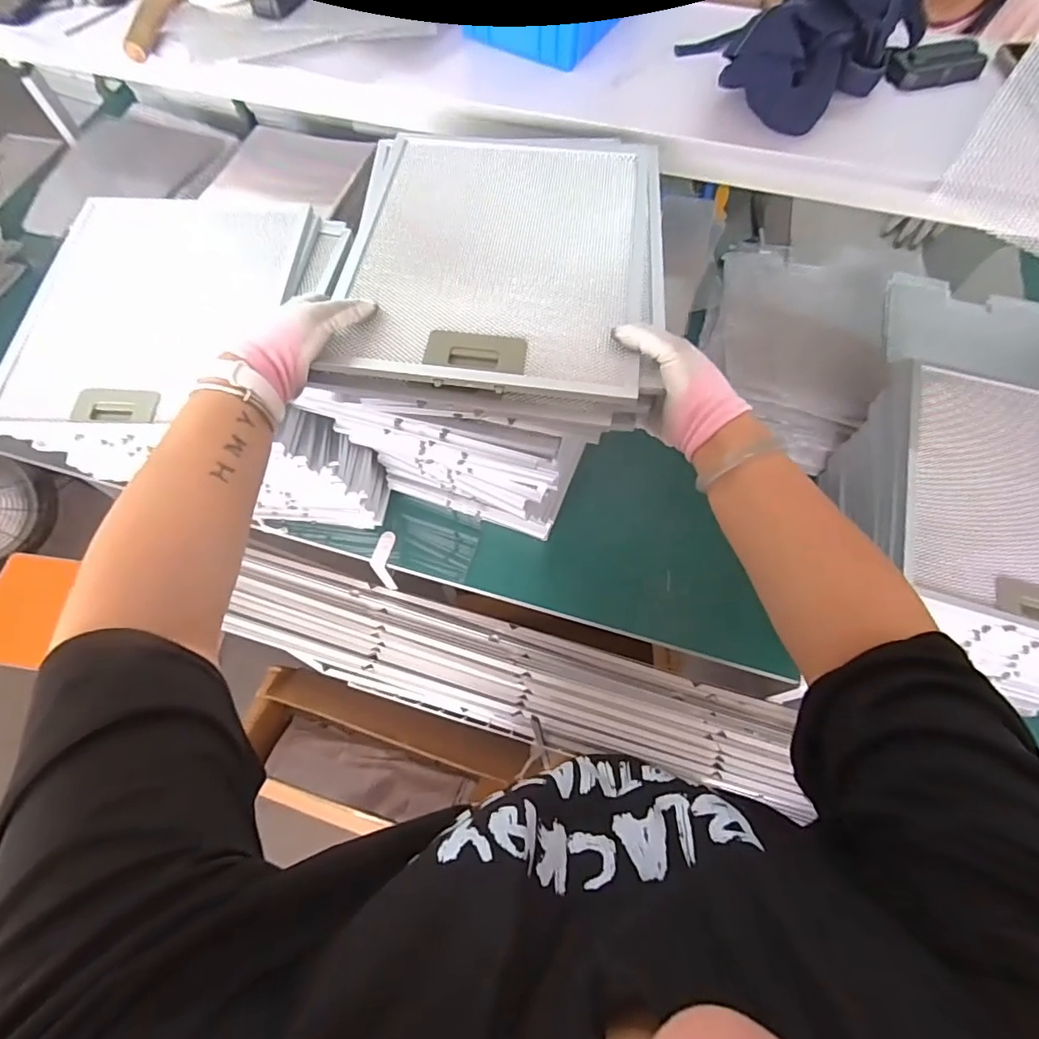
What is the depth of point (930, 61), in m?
0.623
